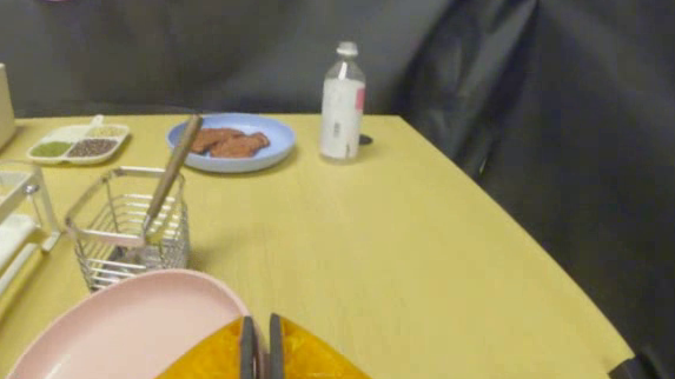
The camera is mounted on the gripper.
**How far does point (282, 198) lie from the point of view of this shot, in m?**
Estimated at 0.489 m.

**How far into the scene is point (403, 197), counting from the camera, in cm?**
Approximately 51.8 cm.

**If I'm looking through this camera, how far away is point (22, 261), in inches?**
It's roughly 11.1 in from the lens.

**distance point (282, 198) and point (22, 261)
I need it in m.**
Somewhere around 0.321 m.

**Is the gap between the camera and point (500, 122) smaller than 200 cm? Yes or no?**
Yes.

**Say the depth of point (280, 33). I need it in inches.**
Close to 31.2 in.

